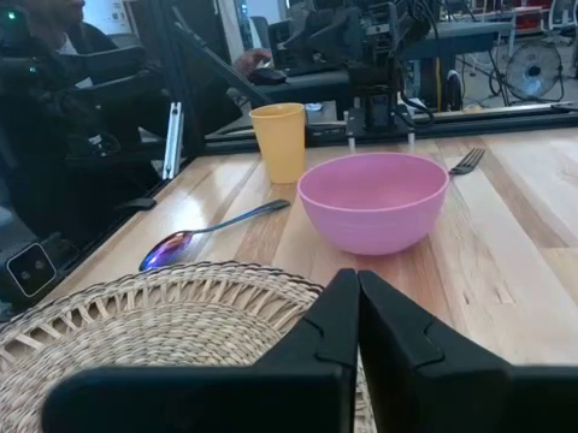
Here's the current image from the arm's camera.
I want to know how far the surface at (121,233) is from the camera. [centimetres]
52.9
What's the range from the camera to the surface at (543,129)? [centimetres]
65.8
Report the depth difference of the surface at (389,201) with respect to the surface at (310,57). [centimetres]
-8.0
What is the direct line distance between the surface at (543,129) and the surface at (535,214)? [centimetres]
34.1
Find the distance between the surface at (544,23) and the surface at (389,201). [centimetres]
626.4
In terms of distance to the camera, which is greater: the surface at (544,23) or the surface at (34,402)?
surface at (544,23)
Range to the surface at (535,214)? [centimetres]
41.3
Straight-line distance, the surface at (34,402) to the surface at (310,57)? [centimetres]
48.2
